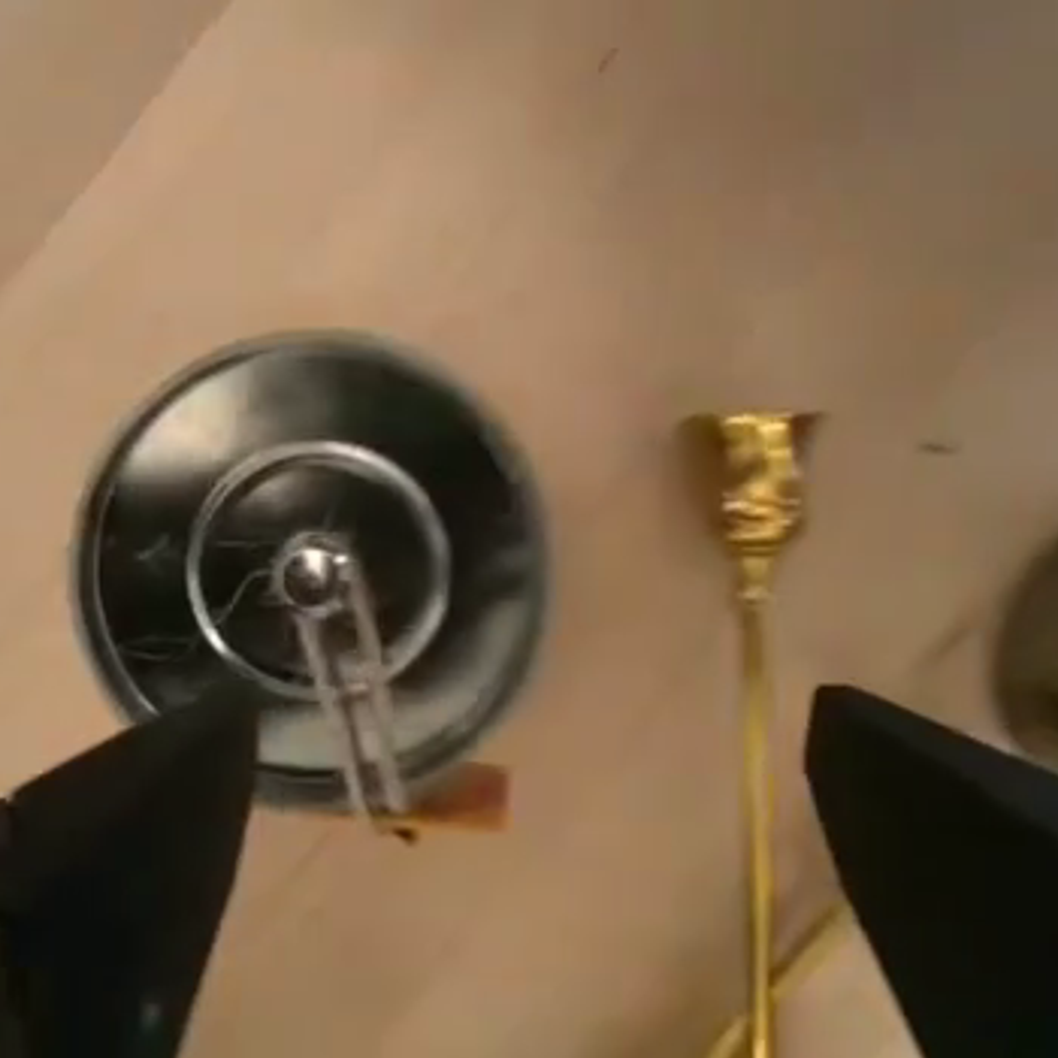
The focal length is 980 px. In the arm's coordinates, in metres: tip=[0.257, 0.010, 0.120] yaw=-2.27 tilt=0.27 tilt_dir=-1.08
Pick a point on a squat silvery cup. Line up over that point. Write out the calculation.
Squat silvery cup: at (315, 575)
Going straight down, the gripper lands at: (471, 642)
Error right in the picture ≈ -0.024 m
Error up in the picture ≈ 0.011 m
Picture right, in the arm's axes = (cos(yaw), sin(yaw)) = (cos(-2.27), sin(-2.27)) = (-0.644, -0.765)
Picture up, in the arm's axes = (-sin(yaw), cos(yaw)) = (0.765, -0.644)
Move = error right × picture right + error up × picture up = -0.024 × (-0.644, -0.765) + 0.011 × (0.765, -0.644) = (0.024, 0.011) m
Goal = tip + move = (0.257, 0.010) + (0.024, 0.011) = (0.281, 0.021) m
Distance to move = √(0.024² + 0.011²) = 0.026 m
Lined up to begin with (within 0.02 m)? 0.026 ≥ 0.02, so no
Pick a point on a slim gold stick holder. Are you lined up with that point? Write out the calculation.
Slim gold stick holder: at (751, 696)
Going straight down, the gripper lands at: (471, 642)
Error right in the picture ≈ 0.082 m
Error up in the picture ≈ -0.031 m
Picture right, in the arm's axes = (cos(yaw), sin(yaw)) = (cos(-2.27), sin(-2.27)) = (-0.644, -0.765)
Picture up, in the arm's axes = (-sin(yaw), cos(yaw)) = (0.765, -0.644)
Move = error right × picture right + error up × picture up = 0.082 × (-0.644, -0.765) + (-0.031) × (0.765, -0.644) = (-0.077, -0.043) m
Goal = tip + move = (0.257, 0.010) + (-0.077, -0.043) = (0.180, -0.033) m
Distance to move = √((-0.077)² + (-0.043)²) = 0.088 m
Lined up (within 0.02 m)? 0.088 ≥ 0.02, so no
